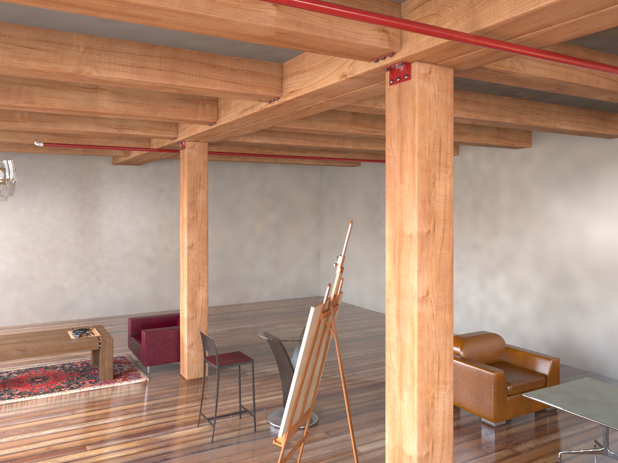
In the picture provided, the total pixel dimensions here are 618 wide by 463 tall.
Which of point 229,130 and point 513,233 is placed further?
point 513,233

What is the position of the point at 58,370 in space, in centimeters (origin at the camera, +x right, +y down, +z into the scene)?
(-338, 221, 723)

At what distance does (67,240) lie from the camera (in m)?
10.5

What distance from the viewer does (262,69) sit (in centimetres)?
419

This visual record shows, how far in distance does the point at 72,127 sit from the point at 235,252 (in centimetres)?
642

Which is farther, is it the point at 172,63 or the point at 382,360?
the point at 382,360

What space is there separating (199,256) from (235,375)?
5.42 feet

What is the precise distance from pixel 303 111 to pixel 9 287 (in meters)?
8.00

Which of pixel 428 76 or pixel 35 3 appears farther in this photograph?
pixel 428 76

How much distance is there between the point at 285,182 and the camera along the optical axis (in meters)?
12.9

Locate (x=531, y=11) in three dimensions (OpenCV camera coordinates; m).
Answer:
(0.95, -0.84, 2.29)

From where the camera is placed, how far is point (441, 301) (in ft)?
10.4

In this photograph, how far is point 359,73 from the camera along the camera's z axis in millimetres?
3369

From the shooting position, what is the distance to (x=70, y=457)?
15.7ft

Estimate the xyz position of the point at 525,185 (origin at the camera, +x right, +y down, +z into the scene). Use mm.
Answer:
(3291, -326, 8110)

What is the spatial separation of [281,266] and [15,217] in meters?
5.71

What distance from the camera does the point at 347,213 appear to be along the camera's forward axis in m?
12.3

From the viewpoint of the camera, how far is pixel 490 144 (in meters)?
7.60

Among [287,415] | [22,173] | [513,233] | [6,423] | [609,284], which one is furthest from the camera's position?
[22,173]

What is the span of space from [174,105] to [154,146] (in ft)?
8.83

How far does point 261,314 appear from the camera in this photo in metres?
11.1

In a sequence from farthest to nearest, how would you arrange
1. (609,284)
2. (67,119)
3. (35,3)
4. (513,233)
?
(513,233)
(609,284)
(67,119)
(35,3)

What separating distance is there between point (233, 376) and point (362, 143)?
3.90 metres
